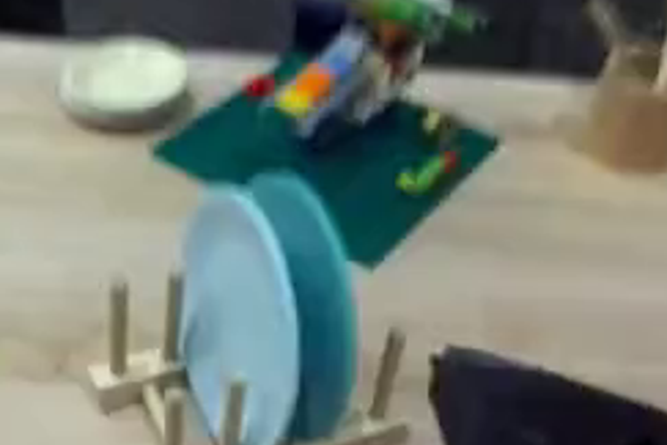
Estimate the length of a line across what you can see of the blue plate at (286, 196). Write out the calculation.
Actual span ≈ 10.3 cm
Edge pixels: (290, 175), (335, 426)
Apparent span = √((335 − 290)² + (426 − 175)²) = 255 px
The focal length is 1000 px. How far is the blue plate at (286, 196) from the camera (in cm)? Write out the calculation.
Distance = focal length × actual span ÷ apparent span = 1000 × 10.3 ÷ 255 = 40.4 cm
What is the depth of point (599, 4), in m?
0.596
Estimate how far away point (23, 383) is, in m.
0.482
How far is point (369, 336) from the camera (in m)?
0.515
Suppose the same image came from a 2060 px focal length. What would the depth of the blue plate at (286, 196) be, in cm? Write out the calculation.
Distance = focal length × actual span ÷ apparent span = 2060 × 10.3 ÷ 255 = 83.2 cm
